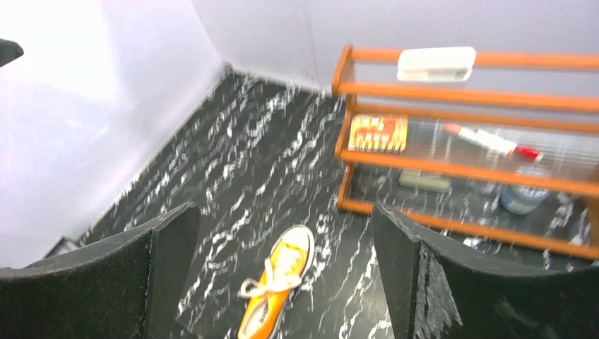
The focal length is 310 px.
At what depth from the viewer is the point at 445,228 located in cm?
62.5

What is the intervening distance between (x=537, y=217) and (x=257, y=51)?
2.787ft

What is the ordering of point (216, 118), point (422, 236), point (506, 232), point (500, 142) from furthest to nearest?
1. point (216, 118)
2. point (506, 232)
3. point (500, 142)
4. point (422, 236)

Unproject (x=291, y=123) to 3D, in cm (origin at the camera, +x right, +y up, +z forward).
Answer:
(-2.5, 14.0, 88.1)

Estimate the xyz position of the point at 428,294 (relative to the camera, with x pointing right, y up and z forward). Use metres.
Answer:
(0.036, -0.034, 0.086)

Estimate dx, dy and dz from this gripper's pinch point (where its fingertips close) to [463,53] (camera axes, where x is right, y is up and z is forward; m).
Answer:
(0.245, 0.190, 0.290)

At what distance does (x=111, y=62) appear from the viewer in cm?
78.2

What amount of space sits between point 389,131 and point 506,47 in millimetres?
277

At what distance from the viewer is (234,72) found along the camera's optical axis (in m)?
1.065

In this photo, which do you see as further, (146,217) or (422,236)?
(146,217)

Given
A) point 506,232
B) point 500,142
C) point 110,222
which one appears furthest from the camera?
point 110,222

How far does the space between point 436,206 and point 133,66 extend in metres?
0.854

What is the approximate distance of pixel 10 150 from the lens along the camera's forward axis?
2.175 ft

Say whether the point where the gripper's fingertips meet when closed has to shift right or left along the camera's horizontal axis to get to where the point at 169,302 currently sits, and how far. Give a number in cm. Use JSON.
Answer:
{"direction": "left", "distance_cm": 4.1}

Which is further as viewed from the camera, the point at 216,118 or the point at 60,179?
the point at 216,118

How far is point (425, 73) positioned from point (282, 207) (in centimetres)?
43.5

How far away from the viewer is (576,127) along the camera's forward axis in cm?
51.1

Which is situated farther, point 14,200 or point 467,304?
point 14,200

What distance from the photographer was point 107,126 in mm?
828

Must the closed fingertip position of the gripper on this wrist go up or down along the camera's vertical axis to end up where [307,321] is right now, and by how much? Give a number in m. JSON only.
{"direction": "down", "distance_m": 0.274}

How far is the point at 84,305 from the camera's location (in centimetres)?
6.8

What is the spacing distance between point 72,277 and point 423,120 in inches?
24.59

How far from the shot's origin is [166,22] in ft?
2.875

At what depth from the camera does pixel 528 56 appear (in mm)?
435

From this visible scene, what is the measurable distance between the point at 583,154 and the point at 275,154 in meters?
0.639

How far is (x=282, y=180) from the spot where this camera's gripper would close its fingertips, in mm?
635

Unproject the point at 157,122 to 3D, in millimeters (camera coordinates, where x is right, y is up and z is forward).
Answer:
(-447, 157, 958)
